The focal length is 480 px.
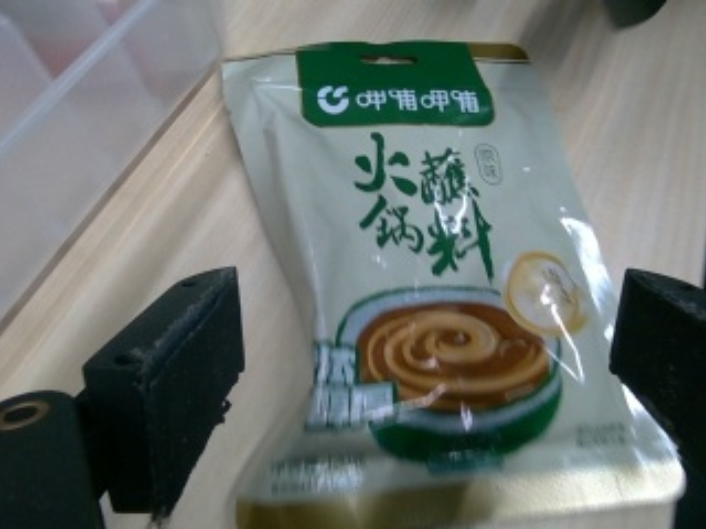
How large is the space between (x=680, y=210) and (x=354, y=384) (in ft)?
0.478

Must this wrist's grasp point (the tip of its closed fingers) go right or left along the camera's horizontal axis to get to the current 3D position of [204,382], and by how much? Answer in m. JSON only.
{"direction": "left", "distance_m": 0.042}

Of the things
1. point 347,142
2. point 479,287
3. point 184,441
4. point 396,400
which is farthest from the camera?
point 347,142

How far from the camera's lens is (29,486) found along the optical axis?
0.173ft

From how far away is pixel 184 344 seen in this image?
7.5cm

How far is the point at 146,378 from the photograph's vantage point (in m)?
0.066

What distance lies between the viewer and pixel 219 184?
173 millimetres

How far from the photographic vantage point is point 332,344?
13.1 centimetres

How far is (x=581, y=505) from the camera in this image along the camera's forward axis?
0.132 metres

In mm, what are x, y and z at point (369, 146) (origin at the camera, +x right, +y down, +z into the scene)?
(6, -42, 171)

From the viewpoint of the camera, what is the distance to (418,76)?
0.188 m

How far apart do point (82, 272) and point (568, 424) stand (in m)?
0.157

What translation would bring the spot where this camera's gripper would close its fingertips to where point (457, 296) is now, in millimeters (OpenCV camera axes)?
(15, 2, 36)

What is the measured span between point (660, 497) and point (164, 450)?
5.50 inches

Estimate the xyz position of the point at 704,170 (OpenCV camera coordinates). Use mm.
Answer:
(144, -38, 185)

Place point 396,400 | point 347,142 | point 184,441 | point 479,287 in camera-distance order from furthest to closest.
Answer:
point 347,142 → point 479,287 → point 396,400 → point 184,441

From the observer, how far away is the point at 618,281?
16.3 centimetres

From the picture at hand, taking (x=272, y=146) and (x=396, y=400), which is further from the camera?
(x=272, y=146)

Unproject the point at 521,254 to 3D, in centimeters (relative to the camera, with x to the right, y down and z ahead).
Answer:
(5.8, -0.3, 16.0)

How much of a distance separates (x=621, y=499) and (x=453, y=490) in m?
0.051

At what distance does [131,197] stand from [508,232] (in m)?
0.130

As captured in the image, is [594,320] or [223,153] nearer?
[594,320]

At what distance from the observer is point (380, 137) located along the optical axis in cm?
17.3

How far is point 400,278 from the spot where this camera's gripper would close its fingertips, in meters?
0.036

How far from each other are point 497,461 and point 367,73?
14.5 cm

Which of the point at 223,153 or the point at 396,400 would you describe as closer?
the point at 396,400

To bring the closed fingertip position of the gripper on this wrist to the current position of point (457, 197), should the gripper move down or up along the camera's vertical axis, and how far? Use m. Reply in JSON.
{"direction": "up", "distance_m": 0.031}
